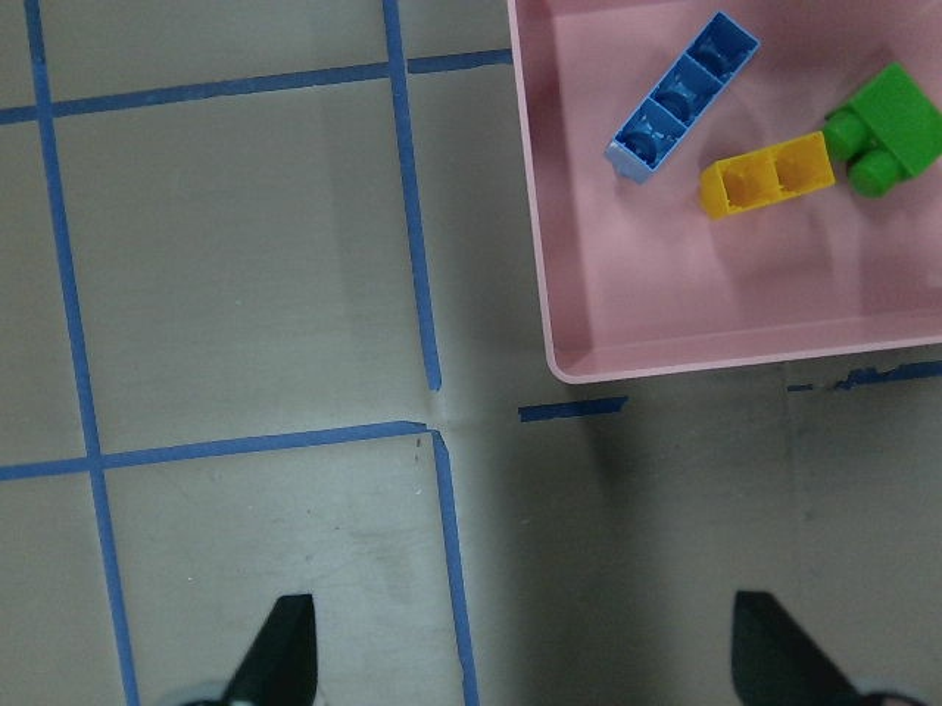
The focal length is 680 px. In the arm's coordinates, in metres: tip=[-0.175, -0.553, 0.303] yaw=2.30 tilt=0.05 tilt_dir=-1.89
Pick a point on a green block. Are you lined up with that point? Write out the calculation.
Green block: at (885, 131)
Spot straight below the gripper: (504, 410)
Gap right in the picture ≈ 0.236 m
Gap up in the picture ≈ 0.177 m
Picture right, in the arm's axes = (cos(yaw), sin(yaw)) = (cos(2.30), sin(2.30)) = (-0.666, 0.746)
Picture up, in the arm's axes = (-sin(yaw), cos(yaw)) = (-0.746, -0.666)
Move = gap right × picture right + gap up × picture up = 0.236 × (-0.666, 0.746) + 0.177 × (-0.746, -0.666) = (-0.289, 0.058) m
New position = tip + move = (-0.175, -0.553) + (-0.289, 0.058) = (-0.464, -0.495) m
Distance to move = √((-0.289)² + 0.058²) = 0.295 m
Lined up (within 0.02 m)? 0.295 ≥ 0.02, so no
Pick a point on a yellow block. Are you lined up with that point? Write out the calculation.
Yellow block: at (786, 169)
Spot straight below the gripper: (504, 410)
Gap right in the picture ≈ 0.175 m
Gap up in the picture ≈ 0.154 m
Picture right, in the arm's axes = (cos(yaw), sin(yaw)) = (cos(2.30), sin(2.30)) = (-0.666, 0.746)
Picture up, in the arm's axes = (-sin(yaw), cos(yaw)) = (-0.746, -0.666)
Move = gap right × picture right + gap up × picture up = 0.175 × (-0.666, 0.746) + 0.154 × (-0.746, -0.666) = (-0.231, 0.028) m
New position = tip + move = (-0.175, -0.553) + (-0.231, 0.028) = (-0.406, -0.525) m
Distance to move = √((-0.231)² + 0.028²) = 0.233 m
Lined up (within 0.02 m)? 0.233 ≥ 0.02, so no
